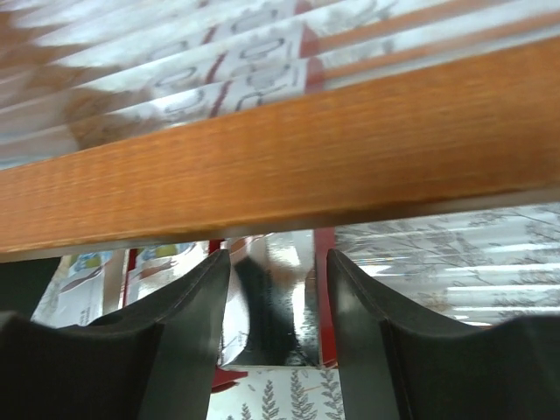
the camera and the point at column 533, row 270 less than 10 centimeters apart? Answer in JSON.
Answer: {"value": false}
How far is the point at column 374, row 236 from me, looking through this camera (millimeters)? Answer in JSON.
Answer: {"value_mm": 199}
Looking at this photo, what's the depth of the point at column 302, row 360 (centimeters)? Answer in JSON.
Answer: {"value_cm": 13.3}
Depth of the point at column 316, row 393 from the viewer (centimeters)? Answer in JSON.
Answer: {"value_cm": 19.0}
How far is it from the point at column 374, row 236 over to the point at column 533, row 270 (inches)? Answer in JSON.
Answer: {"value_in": 3.1}
